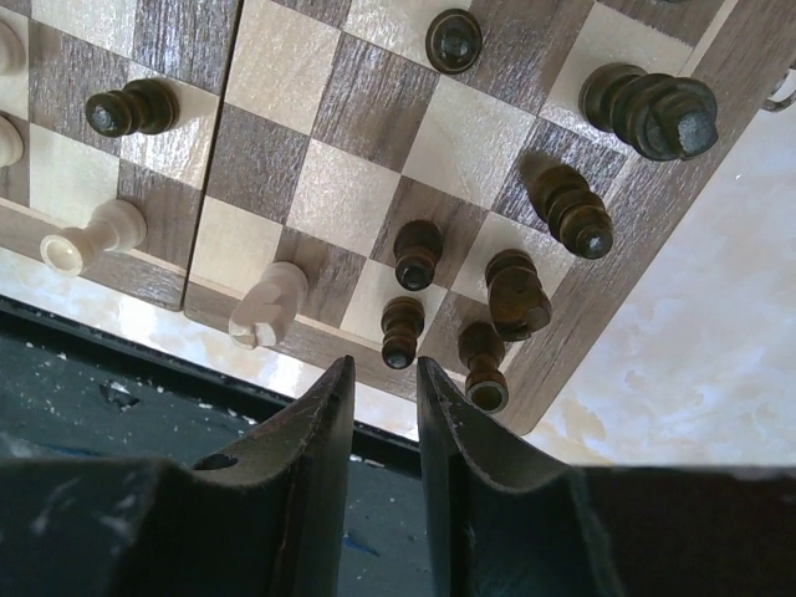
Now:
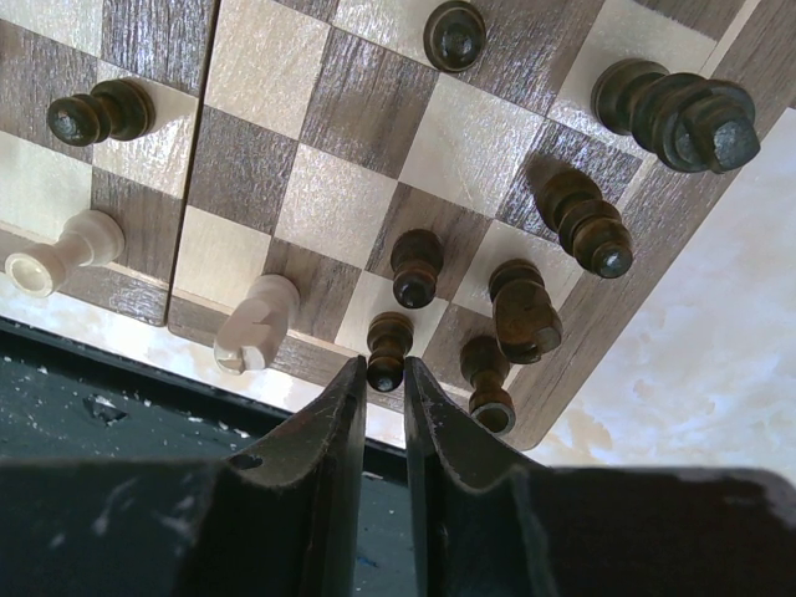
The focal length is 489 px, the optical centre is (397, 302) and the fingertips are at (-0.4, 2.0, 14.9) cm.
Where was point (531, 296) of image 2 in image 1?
[524, 280]
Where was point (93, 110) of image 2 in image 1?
[126, 105]
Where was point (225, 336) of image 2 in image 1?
[240, 313]
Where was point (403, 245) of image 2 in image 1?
[405, 234]
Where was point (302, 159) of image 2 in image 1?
[313, 154]
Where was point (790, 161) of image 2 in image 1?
[768, 160]
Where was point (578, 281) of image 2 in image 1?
[569, 271]
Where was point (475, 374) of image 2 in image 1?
[472, 357]
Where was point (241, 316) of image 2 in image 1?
[254, 297]
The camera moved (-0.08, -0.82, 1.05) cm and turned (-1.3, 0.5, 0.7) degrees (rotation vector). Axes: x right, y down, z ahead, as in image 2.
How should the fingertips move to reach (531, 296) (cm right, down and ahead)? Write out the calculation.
Same point in image 1: (524, 280)
Lens distortion: small
Corrected for the turn = (524, 280) rotated by (1.3, -0.5, -0.7) degrees = (519, 267)
Disparity in y = 267 − 296 = -29 px
Pixels from centre = 267 − 302 = -35 px
Depth = (focal length × move down − pixels from centre × move ahead) ÷ disparity = (489 × (-0.82) − (-35) × 1.05) ÷ (-29) = (-400.98 − (-36.75)) ÷ (-29) = -364.23 ÷ (-29) = 12.6 cm
Right of the camera = (x − centre x) × depth ÷ focal length = (531 − 397) × 12.6 ÷ 489 = 3.5 cm
Down from the camera = (y − centre y) × depth ÷ focal length = (296 − 302) × 12.6 ÷ 489 = -0.2 cm
Offset = (right, down, depth) − fingertips = (3.5, -0.2, 12.6) − (-0.4, 2.0, 14.9) = (3.9, -2.2, -2.3) cm
If I closed now, would that point be between the fingertips? no
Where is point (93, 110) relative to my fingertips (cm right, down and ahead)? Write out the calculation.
Same point in image 1: (126, 105)
Lens distortion: small
Corrected for the turn = (126, 105) rotated by (1.3, -0.5, -0.7) degrees = (115, 94)
Disparity in x = 115 − 93 = 22 px
Pixels from centre = 115 − 397 = -282 px
Depth = (focal length × move right − pixels from centre × move ahead) ÷ disparity = (489 × (-0.08) − (-282) × 1.05) ÷ 22 = (-39.12 − (-296.1)) ÷ 22 = 256.98 ÷ 22 = 11.7 cm
Right of the camera ≈ -7.4 cm
Down from the camera ≈ -4.7 cm
Offset = (right, down, depth) − fingertips = (-7.4, -4.7, 11.7) − (-0.4, 2.0, 14.9) = (-7.0, -6.7, -3.2) cm
If I closed now, would that point be between the fingertips? no
